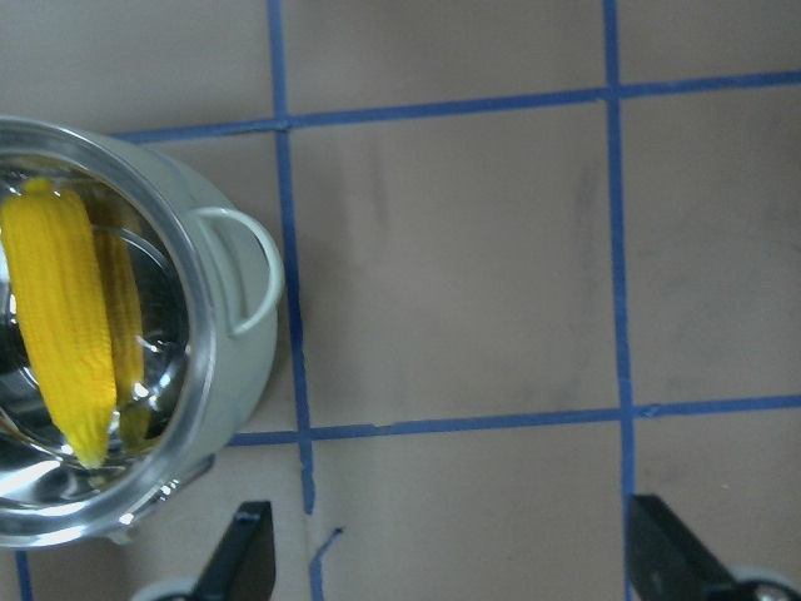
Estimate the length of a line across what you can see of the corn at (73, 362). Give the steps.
Actual span ~ 18.7 cm
Edge pixels: (34, 179), (96, 466)
Apparent span = sqrt((96 - 34)**2 + (466 - 179)**2) = 294 px
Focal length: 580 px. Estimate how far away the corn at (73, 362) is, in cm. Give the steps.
Distance = focal length * actual span / apparent span = 580 * 18.7 / 294 = 36.9 cm
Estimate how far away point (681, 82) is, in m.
0.414
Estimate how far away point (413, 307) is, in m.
0.436
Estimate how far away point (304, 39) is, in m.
0.423
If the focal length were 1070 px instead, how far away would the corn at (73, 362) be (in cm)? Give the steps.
Distance = focal length * actual span / apparent span = 1070 * 18.7 / 294 = 68.1 cm
